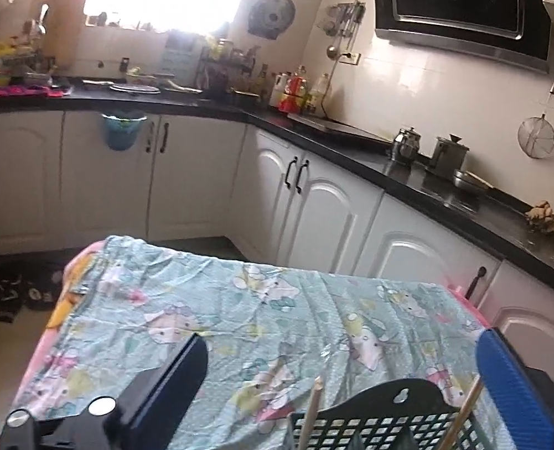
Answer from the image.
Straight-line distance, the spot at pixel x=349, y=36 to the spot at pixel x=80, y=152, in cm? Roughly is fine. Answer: 152
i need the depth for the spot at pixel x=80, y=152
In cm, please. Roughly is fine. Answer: 116
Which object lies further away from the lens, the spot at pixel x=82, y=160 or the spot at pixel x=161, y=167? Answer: spot at pixel x=161, y=167
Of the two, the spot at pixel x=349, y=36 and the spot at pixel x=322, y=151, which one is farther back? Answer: spot at pixel x=349, y=36
